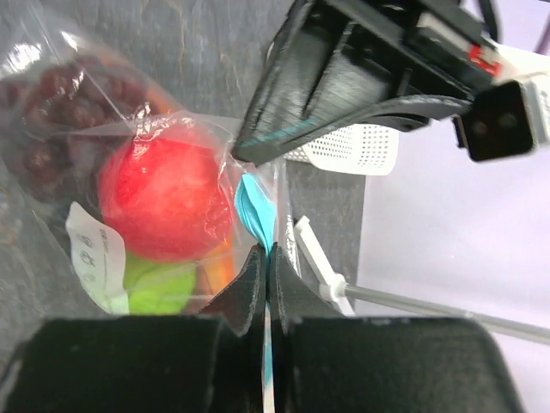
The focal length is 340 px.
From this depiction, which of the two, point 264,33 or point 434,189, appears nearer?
point 264,33

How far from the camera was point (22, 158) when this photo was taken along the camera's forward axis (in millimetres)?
299

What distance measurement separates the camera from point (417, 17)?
0.505 feet

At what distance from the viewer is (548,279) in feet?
1.895

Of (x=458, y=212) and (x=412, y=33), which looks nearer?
(x=412, y=33)

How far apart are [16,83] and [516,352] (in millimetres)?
812

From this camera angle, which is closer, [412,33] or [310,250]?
[412,33]

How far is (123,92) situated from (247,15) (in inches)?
9.63

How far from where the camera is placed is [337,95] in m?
0.164

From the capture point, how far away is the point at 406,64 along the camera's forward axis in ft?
0.538

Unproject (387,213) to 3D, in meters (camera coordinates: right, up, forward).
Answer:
(0.261, -0.015, 0.772)

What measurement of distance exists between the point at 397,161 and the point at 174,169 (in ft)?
2.223

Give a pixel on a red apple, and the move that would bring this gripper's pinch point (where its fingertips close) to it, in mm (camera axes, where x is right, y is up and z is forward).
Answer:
(164, 202), offset (-62, 23, 49)

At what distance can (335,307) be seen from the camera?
2.252 ft

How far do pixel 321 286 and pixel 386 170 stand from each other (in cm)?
26.5

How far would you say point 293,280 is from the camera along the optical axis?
103 millimetres

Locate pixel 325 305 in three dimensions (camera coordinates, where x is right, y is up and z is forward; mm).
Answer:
(13, -25, 84)

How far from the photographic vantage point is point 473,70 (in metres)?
0.159
